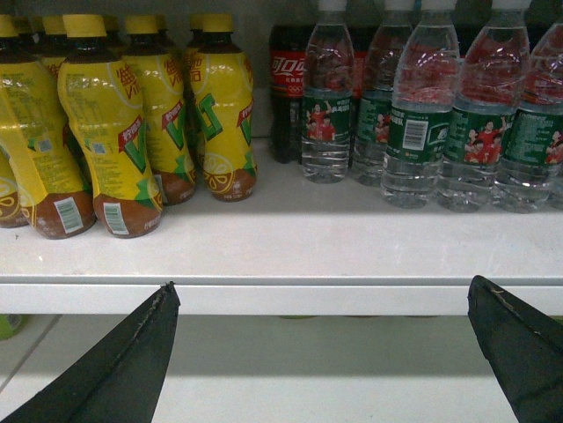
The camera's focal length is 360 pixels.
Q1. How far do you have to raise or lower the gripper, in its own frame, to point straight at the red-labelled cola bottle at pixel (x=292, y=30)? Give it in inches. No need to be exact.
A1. Up 2 in.

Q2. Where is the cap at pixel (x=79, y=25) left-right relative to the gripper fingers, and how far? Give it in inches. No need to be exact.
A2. Left 7 in.

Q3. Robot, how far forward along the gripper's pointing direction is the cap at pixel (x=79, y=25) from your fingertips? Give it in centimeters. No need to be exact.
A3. 24 cm.

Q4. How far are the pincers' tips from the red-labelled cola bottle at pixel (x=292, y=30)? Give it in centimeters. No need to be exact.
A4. 44 cm.

